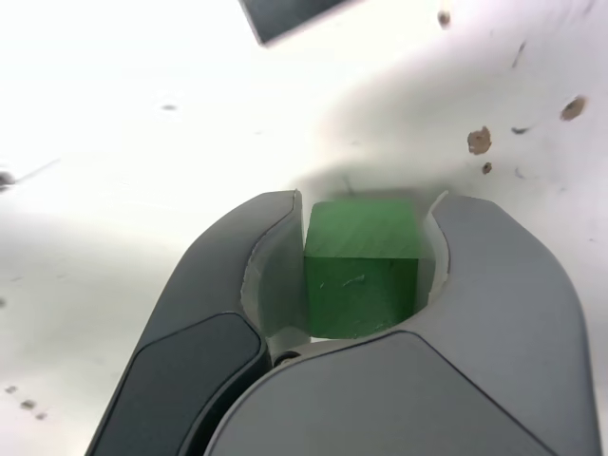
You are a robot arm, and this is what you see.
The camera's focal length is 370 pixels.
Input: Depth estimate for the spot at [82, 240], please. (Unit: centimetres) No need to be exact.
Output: about 22 cm
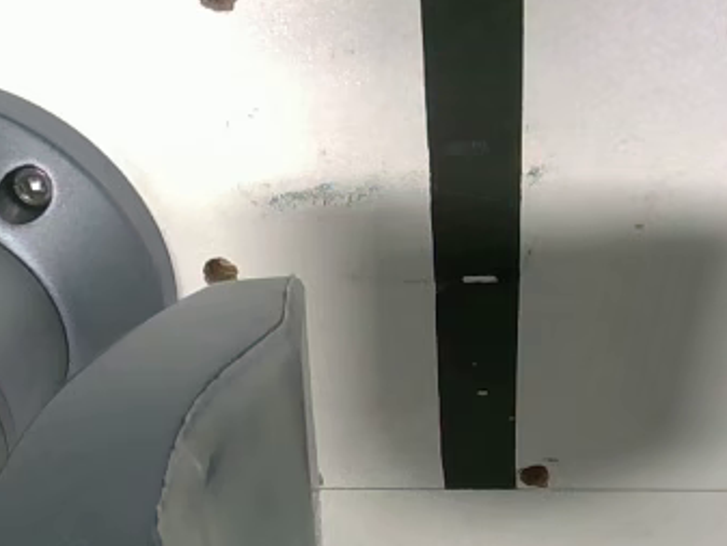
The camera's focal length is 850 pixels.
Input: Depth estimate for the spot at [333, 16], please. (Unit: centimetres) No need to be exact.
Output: about 18 cm
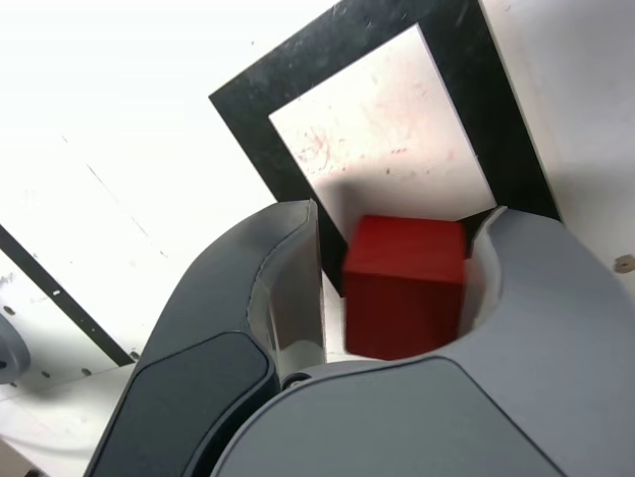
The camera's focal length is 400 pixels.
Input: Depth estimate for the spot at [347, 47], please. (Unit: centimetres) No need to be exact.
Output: about 13 cm
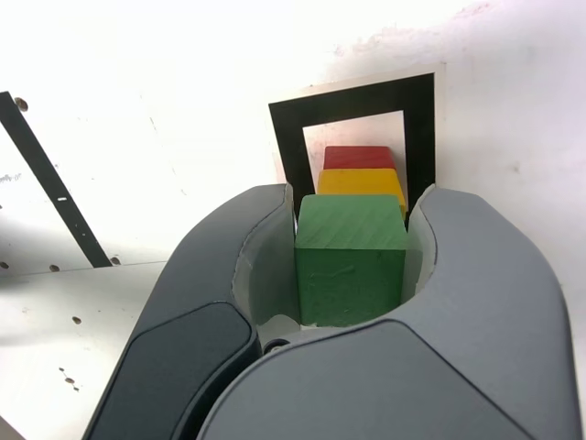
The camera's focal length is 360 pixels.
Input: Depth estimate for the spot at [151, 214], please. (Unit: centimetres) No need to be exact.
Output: about 28 cm
